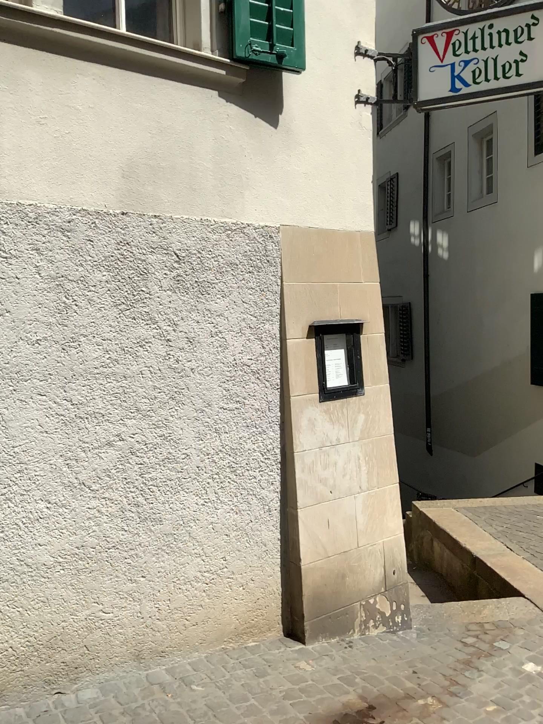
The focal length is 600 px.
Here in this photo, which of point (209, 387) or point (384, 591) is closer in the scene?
point (209, 387)

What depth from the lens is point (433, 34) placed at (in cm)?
331

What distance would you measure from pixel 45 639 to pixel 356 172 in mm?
2813

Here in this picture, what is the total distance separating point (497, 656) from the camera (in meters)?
3.29

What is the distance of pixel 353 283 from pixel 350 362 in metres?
0.46

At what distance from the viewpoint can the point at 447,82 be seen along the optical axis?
10.8ft

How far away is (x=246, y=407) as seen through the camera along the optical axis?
3.10m

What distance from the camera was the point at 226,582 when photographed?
10.1ft

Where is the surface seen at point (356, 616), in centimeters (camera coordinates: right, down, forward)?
(47, 145, 342)

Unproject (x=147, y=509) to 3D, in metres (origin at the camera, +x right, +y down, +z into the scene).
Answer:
(-0.58, 0.69, 2.79)

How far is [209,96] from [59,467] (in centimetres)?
183

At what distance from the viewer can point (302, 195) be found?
128 inches

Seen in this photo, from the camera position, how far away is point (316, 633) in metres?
3.29

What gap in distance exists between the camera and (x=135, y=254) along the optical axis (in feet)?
8.79

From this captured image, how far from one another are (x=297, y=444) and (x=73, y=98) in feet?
6.33

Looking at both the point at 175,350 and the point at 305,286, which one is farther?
the point at 305,286

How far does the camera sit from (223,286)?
2.97 m

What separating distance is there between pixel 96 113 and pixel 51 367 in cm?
108

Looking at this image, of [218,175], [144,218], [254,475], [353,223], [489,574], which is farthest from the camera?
[489,574]

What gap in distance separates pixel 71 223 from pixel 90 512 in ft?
4.03

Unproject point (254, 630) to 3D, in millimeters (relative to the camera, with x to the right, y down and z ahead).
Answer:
(-96, 1437, 3205)

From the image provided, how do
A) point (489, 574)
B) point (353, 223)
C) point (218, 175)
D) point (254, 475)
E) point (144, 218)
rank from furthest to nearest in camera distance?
1. point (489, 574)
2. point (353, 223)
3. point (254, 475)
4. point (218, 175)
5. point (144, 218)

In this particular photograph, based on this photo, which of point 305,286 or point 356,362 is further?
point 356,362
